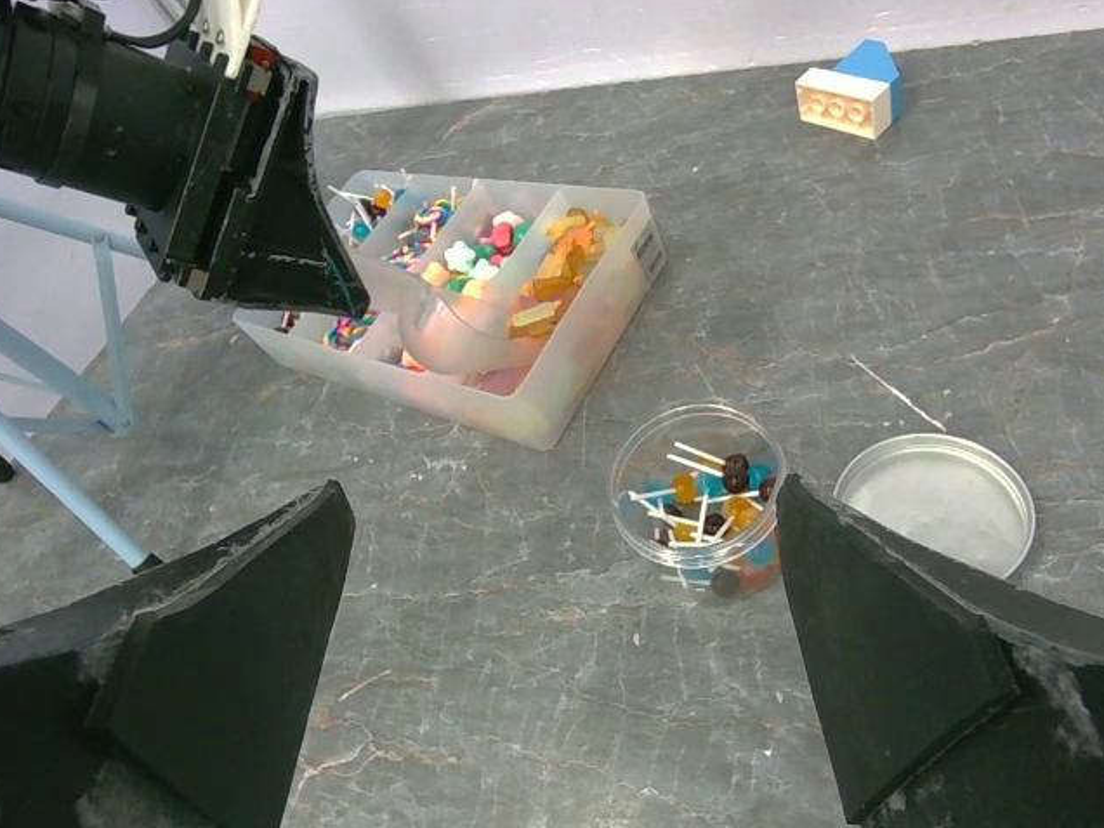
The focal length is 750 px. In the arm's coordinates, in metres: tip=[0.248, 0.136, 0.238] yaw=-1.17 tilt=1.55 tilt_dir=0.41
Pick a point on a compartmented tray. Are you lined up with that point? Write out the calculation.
Compartmented tray: at (499, 394)
Where the gripper would land if it went straight down: (757, 764)
Gap right in the picture ≈ -0.120 m
Gap up in the picture ≈ 0.214 m
Picture right, in the arm's axes = (cos(yaw), sin(yaw)) = (cos(-1.17), sin(-1.17)) = (0.390, -0.921)
Picture up, in the arm's axes = (-sin(yaw), cos(yaw)) = (0.921, 0.390)
Move = gap right · picture right + gap up · picture up = -0.120 · (0.390, -0.921) + 0.214 · (0.921, 0.390) = (0.150, 0.194) m
Goal = tip + move = (0.248, 0.136) + (0.150, 0.194) = (0.398, 0.330) m
Length of the move = √(0.150² + 0.194²) = 0.245 m
Lined up (within 0.02 m)? 0.245 ≥ 0.02, so no
